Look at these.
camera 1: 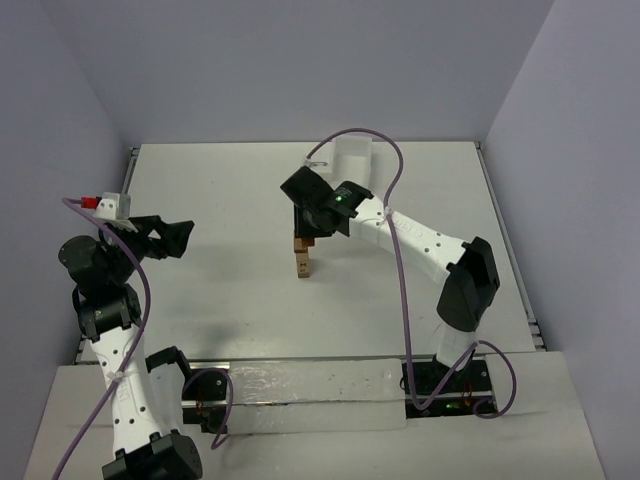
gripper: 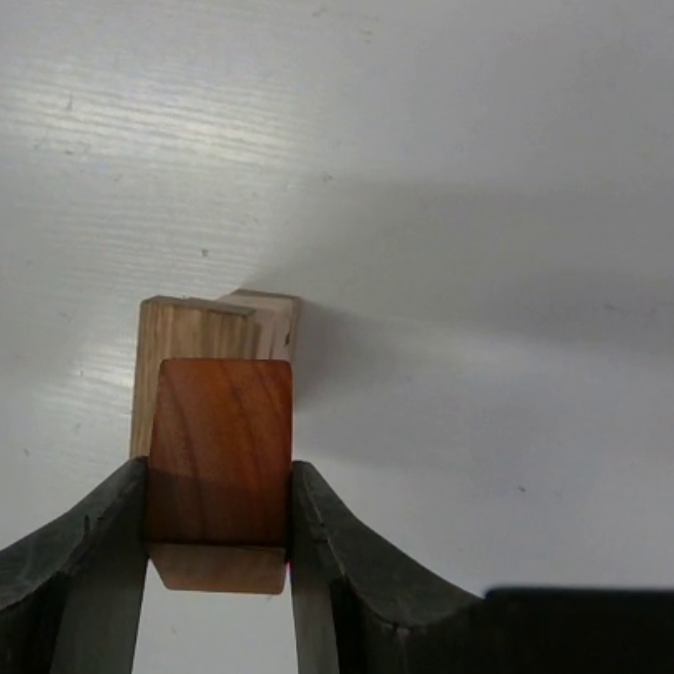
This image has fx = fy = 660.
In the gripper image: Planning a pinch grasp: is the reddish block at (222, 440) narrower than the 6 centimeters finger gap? yes
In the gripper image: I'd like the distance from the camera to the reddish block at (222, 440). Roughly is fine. About 14 centimeters from the camera.
